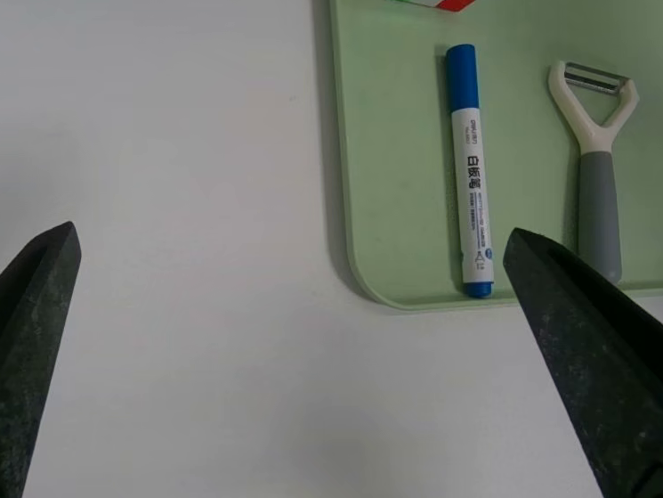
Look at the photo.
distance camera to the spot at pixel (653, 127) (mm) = 427
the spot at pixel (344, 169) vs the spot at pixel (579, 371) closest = spot at pixel (579, 371)
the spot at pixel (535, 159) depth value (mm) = 379
